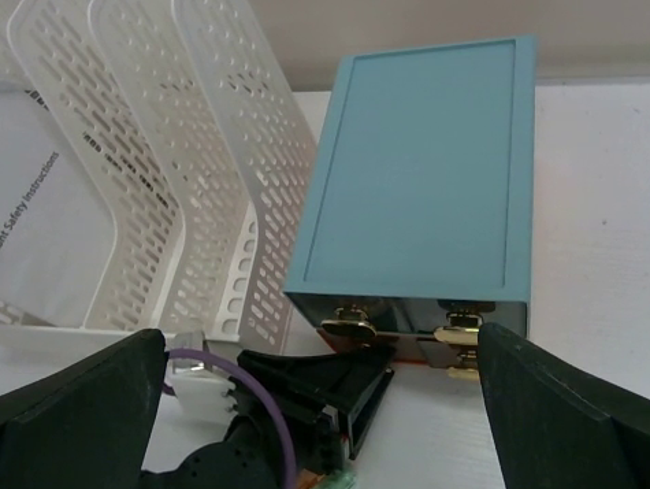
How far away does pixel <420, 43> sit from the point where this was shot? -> about 621 millimetres
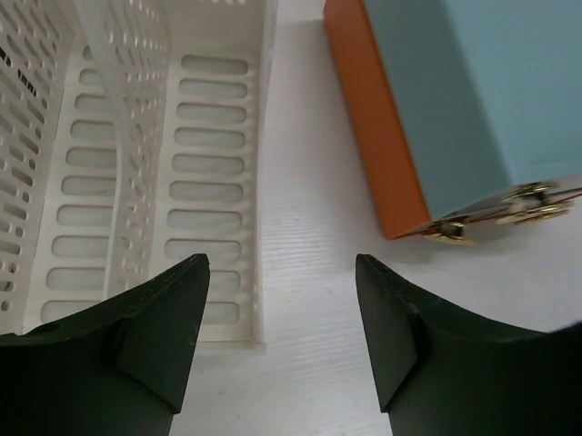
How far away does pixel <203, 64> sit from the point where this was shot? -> about 312 millimetres
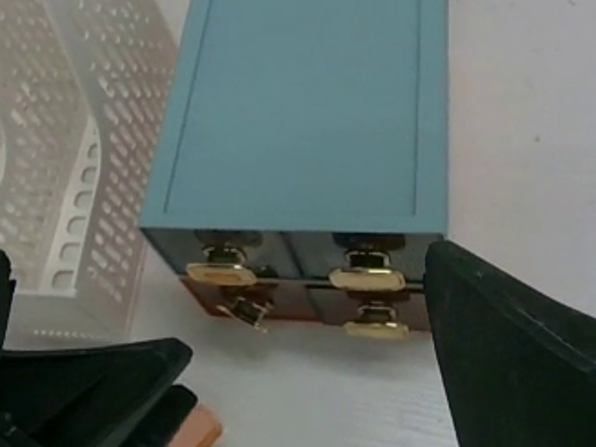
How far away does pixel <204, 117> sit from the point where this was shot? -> about 409 millimetres
